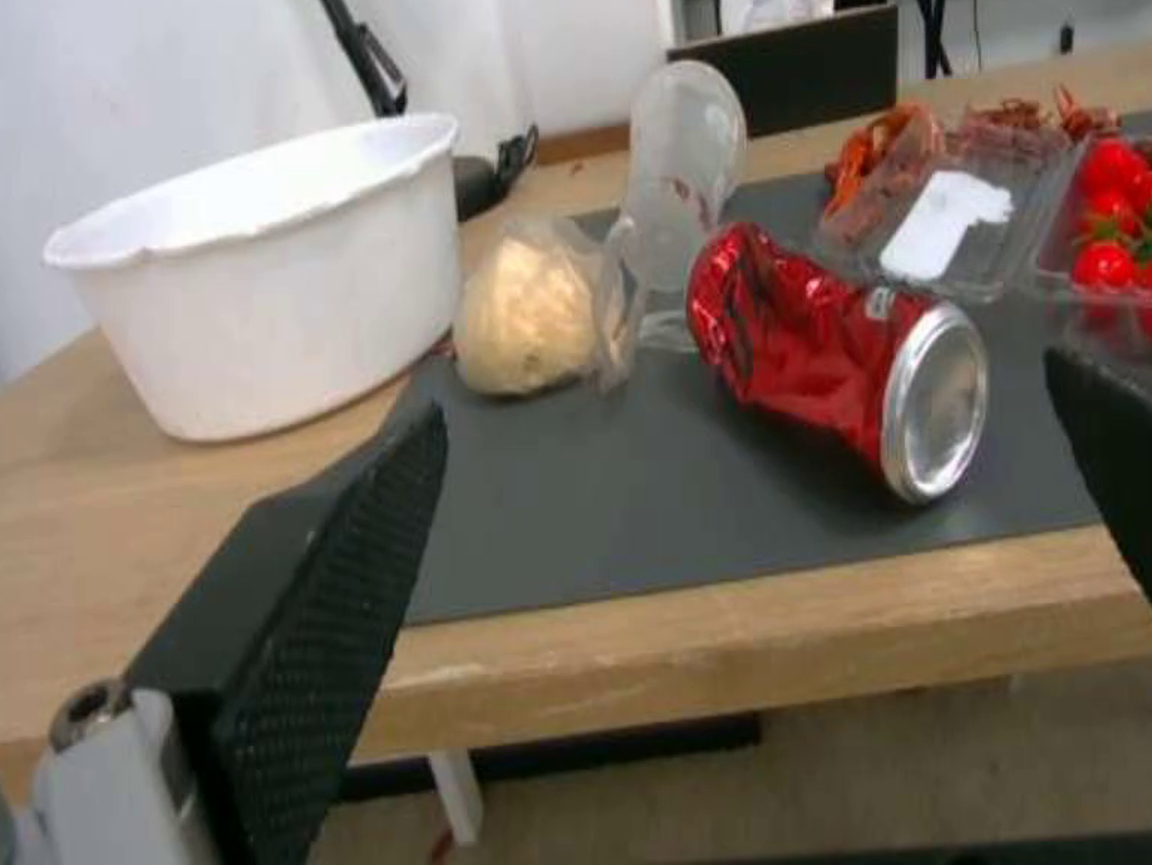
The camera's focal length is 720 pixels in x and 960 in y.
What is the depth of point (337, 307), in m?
0.402
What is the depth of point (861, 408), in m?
0.264
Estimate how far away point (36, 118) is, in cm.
83.3
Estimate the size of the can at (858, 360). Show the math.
Actual size: about 13.8 cm
Opposite edges: (694, 263), (981, 433)
Size in the image = sqrt((981 - 694)^2 + (433 - 263)^2) = 334 px
